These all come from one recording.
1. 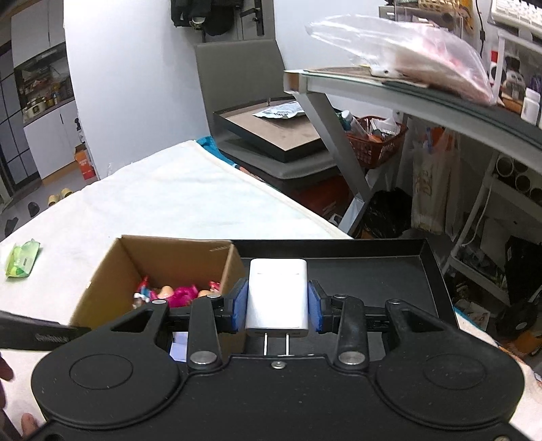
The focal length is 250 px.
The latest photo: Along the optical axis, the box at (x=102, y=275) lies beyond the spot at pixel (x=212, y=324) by 5.7 inches.
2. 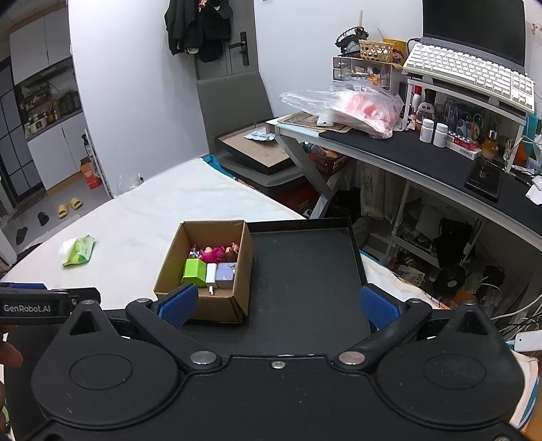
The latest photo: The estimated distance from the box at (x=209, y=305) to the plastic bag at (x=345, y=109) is 19.5 inches.
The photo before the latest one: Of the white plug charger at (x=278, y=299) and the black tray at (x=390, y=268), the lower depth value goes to the white plug charger.
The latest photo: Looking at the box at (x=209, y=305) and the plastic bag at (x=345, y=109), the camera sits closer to the box.
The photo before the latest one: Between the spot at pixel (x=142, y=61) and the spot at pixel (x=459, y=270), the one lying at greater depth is the spot at pixel (x=142, y=61).
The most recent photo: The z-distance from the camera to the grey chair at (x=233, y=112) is 43.3 inches.
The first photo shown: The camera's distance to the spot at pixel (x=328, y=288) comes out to 11.6 inches.
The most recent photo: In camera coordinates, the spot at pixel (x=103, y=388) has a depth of 1.4 inches.
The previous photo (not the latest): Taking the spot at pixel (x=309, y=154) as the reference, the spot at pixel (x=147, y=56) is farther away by 19.2 inches.
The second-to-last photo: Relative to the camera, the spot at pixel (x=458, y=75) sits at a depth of 8.5 inches.
